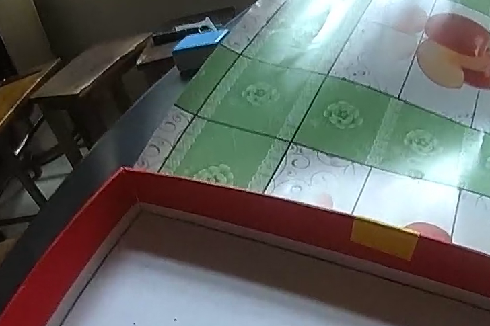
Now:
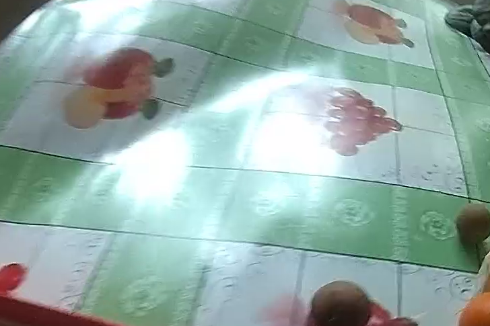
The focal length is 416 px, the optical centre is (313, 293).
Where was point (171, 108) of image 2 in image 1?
out of view
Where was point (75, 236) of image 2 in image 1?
out of view
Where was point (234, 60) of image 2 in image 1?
out of view
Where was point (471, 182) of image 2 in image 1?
out of view
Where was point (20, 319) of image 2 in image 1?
out of view
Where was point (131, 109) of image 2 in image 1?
out of view
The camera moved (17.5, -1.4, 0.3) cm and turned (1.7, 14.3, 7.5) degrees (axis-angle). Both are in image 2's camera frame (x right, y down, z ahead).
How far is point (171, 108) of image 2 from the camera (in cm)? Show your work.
Match in image 1: out of view, so can't triangulate
Depth by eye ≈ 27.8 cm
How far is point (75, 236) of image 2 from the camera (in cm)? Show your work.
Match in image 1: out of view, so can't triangulate
Depth by eye ≈ 21.1 cm
